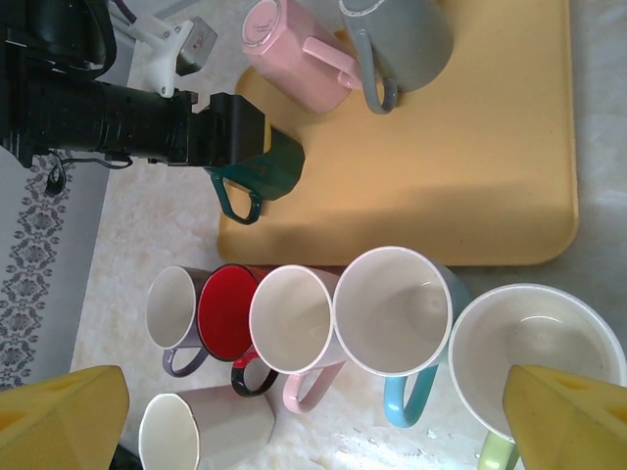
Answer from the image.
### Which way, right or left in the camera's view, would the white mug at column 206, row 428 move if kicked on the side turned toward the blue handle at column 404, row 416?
Left.

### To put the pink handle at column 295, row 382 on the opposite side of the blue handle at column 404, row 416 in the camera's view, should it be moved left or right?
Right.

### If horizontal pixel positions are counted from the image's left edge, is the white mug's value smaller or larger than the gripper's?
Smaller.

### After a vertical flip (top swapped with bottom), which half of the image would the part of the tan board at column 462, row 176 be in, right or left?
Right.

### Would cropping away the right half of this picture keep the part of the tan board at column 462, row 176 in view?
No.

